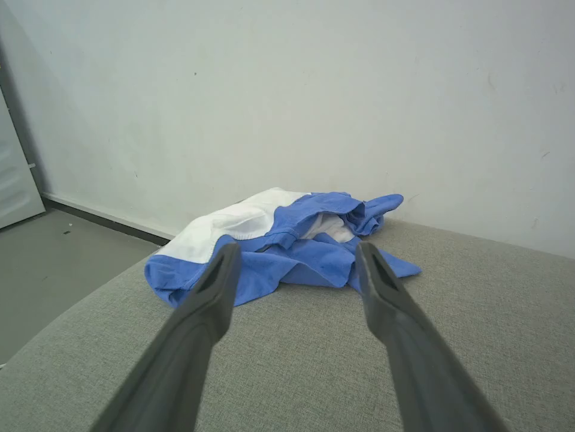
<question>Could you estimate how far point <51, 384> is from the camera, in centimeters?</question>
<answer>26.7</answer>
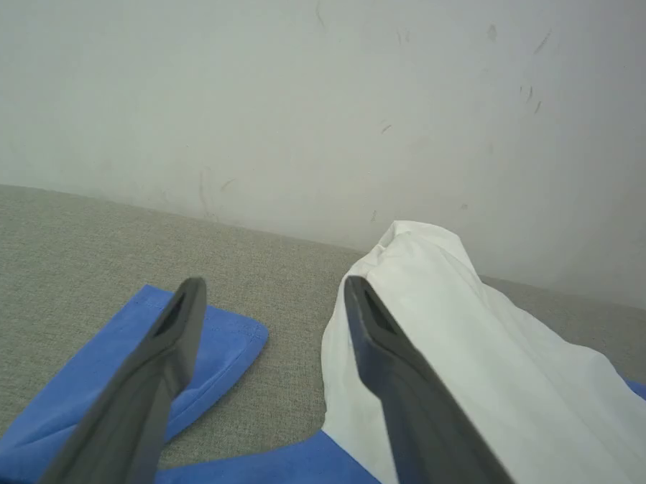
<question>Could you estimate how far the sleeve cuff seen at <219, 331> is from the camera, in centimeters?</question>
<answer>24.1</answer>
